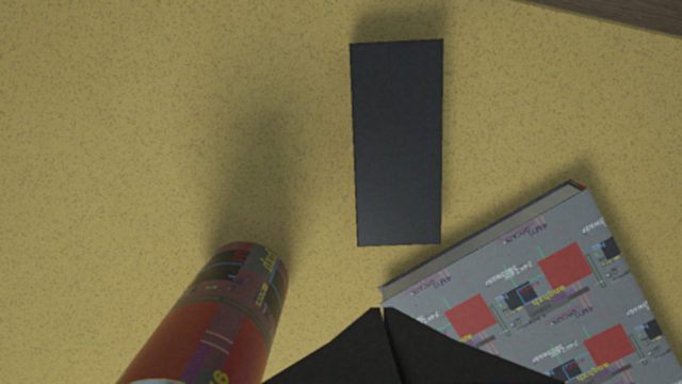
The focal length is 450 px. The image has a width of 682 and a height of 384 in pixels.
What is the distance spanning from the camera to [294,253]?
0.28 metres

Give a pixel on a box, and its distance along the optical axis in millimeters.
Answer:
(398, 141), 236 millimeters

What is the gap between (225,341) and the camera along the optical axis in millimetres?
180

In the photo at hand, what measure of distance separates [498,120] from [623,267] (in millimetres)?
108

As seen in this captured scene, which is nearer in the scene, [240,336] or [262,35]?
[240,336]

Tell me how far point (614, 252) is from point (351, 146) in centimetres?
15.8

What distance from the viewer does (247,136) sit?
260mm

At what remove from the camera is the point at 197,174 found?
267 millimetres

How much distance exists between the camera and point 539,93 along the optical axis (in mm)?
250

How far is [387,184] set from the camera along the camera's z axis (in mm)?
242

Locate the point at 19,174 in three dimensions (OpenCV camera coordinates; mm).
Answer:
(-191, -10, 269)

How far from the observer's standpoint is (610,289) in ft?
0.84

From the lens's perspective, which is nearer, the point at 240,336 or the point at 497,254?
the point at 240,336

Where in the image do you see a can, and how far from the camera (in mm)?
[217,322], 189 mm

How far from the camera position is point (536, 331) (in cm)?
26.5

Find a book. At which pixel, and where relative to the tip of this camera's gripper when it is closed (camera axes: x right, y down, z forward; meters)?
(542, 296), offset (0.103, 0.023, 0.121)

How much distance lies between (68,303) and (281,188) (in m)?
0.16

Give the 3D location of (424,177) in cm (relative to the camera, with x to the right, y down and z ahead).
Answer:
(4.5, -0.8, 24.1)

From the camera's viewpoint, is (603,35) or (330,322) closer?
(603,35)

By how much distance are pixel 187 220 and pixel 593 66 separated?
0.811ft
